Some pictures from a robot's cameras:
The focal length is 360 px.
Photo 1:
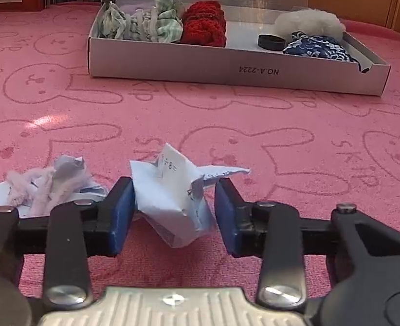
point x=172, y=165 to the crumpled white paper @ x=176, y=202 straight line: 1.8 centimetres
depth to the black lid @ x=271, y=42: 41.0 centimetres
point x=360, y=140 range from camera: 27.0 centimetres
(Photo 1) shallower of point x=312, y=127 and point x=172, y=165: Point x=172, y=165
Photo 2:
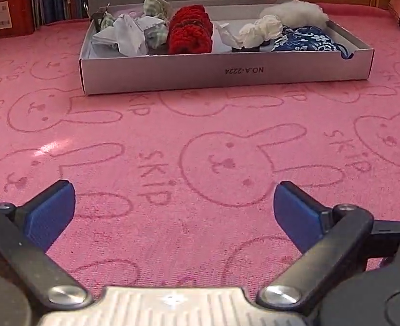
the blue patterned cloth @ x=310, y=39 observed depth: 35.9 centimetres
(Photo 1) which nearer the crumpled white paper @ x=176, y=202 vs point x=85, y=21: The crumpled white paper @ x=176, y=202
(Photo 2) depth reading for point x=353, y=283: 6.5 centimetres
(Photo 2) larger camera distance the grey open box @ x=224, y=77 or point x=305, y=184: The grey open box @ x=224, y=77
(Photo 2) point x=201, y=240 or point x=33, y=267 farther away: Point x=201, y=240
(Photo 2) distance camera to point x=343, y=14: 57.2 centimetres
